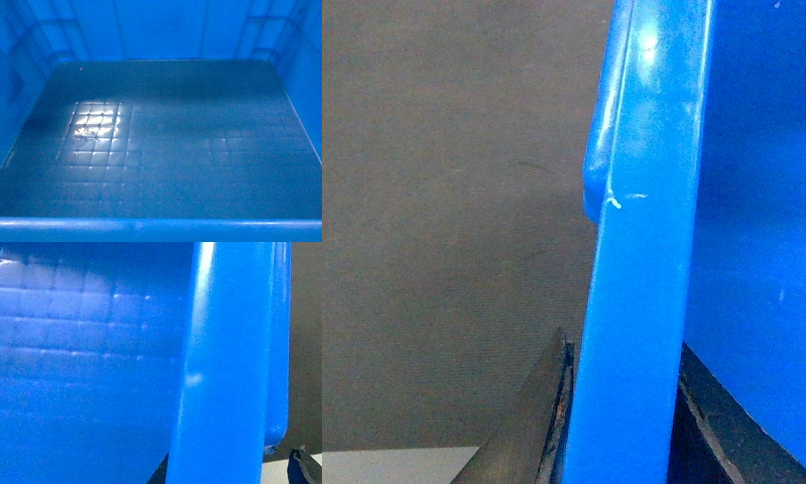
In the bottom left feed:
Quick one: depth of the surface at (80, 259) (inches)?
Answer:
10.3 in
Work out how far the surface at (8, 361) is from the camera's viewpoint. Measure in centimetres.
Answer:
25.1 cm
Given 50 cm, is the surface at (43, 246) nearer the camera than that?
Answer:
yes
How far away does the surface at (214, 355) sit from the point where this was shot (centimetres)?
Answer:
6.8 cm
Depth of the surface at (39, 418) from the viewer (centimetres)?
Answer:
23.6 cm
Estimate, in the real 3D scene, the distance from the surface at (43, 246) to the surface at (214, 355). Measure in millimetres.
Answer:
232 mm
